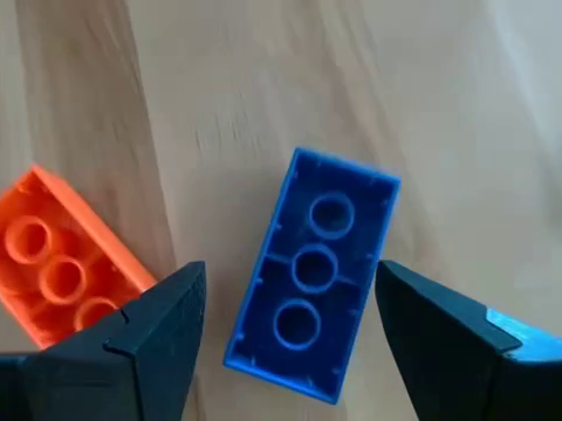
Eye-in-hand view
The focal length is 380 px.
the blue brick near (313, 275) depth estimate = 11 centimetres
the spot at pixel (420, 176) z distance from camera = 14 centimetres
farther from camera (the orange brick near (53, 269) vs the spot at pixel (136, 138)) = the spot at pixel (136, 138)
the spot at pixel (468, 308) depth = 8 centimetres
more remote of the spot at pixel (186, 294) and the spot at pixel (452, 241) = the spot at pixel (452, 241)
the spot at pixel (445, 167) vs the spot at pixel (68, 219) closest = the spot at pixel (68, 219)
